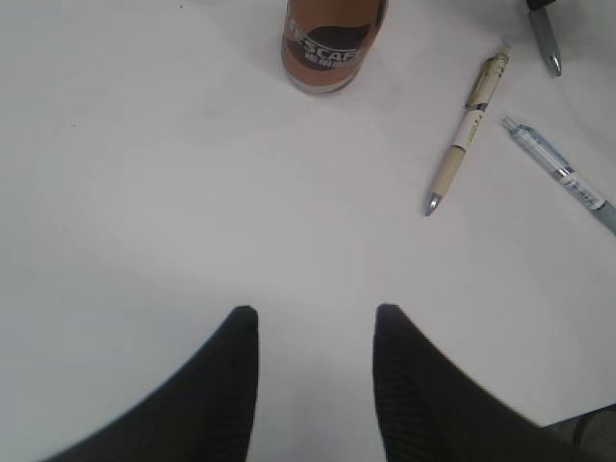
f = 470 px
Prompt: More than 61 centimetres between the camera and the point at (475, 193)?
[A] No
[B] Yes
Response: [A] No

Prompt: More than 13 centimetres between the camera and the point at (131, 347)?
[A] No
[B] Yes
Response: [B] Yes

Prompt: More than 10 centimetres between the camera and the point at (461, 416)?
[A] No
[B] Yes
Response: [A] No

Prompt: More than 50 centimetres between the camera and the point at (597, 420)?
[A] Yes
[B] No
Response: [B] No

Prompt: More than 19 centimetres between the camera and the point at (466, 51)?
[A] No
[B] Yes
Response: [B] Yes

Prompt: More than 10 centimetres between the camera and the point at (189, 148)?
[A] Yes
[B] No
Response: [A] Yes

